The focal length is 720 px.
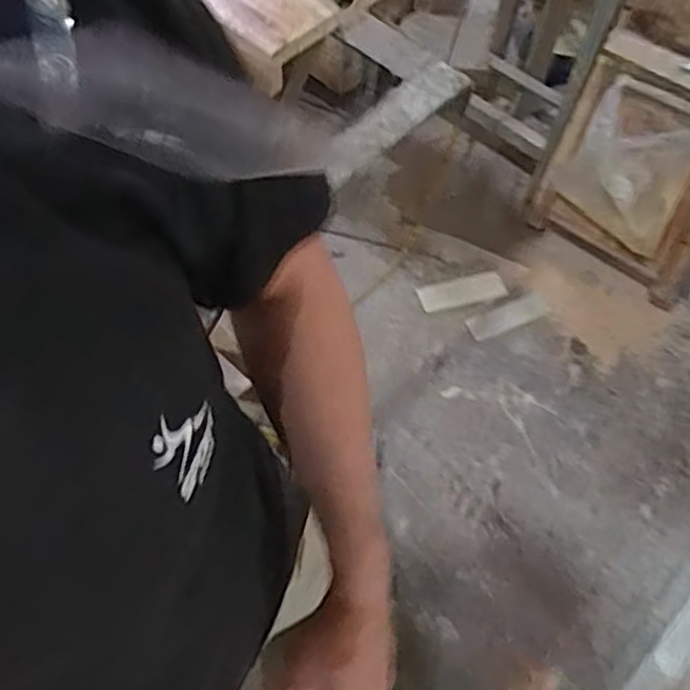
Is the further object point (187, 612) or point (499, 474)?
point (499, 474)

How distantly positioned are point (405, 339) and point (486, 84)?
90.0 centimetres

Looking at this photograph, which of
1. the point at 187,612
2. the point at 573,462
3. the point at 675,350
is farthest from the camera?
the point at 675,350

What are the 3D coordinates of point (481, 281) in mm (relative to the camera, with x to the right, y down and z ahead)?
(339, -158, 1783)

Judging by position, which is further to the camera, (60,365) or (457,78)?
(457,78)

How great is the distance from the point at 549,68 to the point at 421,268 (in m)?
0.949

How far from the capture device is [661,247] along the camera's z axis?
62.01 inches

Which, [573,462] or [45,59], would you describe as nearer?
[45,59]

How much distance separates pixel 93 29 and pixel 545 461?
1.485 metres

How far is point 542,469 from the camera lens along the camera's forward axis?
154.8cm

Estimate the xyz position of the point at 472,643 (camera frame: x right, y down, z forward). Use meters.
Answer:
(0.241, 0.562, 1.353)

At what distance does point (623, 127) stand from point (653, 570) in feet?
2.928

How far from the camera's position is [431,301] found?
69.35 inches

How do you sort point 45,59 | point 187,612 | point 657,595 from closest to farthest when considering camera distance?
point 45,59 < point 187,612 < point 657,595

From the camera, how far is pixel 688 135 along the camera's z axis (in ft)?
4.551

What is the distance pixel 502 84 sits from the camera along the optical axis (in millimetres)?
2047

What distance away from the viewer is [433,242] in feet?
6.133

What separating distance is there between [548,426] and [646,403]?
0.784 feet

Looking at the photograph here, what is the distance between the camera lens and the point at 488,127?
1.913 m

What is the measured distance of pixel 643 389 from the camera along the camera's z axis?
5.415 ft

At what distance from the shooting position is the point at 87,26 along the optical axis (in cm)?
20.4

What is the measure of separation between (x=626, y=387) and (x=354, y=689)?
133.0 centimetres

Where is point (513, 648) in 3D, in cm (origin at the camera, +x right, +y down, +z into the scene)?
(31.8, 57.1, 135.0)
